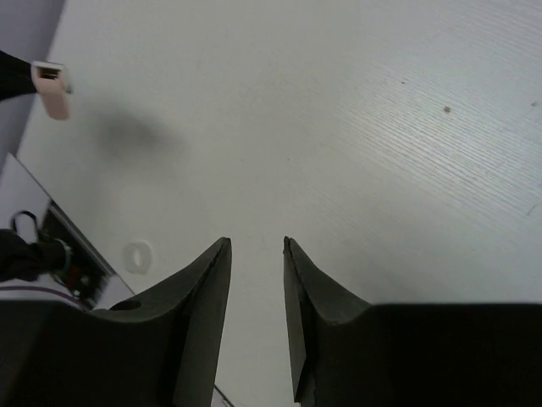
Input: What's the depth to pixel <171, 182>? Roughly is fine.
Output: Roughly 52cm from the viewpoint.
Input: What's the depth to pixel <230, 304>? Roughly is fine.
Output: Roughly 48cm from the viewpoint.
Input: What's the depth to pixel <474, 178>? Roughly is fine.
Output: Roughly 34cm from the viewpoint.
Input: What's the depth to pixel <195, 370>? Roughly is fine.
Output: Roughly 8cm from the viewpoint.
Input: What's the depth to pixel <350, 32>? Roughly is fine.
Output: Roughly 39cm from the viewpoint.
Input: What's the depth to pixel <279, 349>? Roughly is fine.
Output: Roughly 45cm from the viewpoint.
